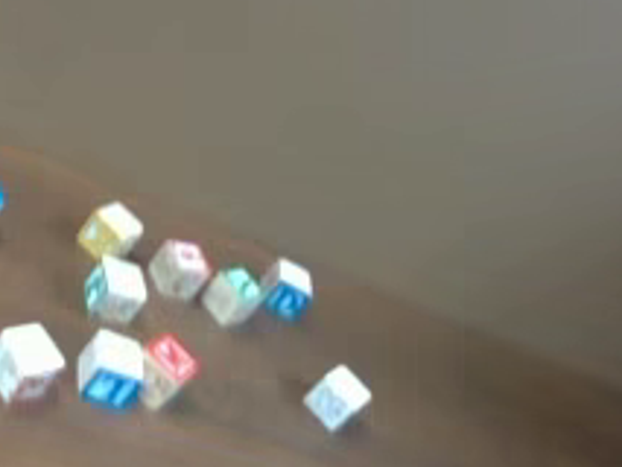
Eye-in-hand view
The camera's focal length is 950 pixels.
distance camera to the spot at pixel 372,284 - 35.5 inches
est. distance the spot at pixel 503,252 to the spot at pixel 255,293 - 11.6 inches
the spot at pixel 86,310 to the spot at pixel 191,53 straight line - 8.3 inches
range the spot at pixel 372,284 to the spot at pixel 506,100 - 8.2 inches
foreground pick, the spot at pixel 86,310 vs the spot at pixel 503,252 - The spot at pixel 86,310
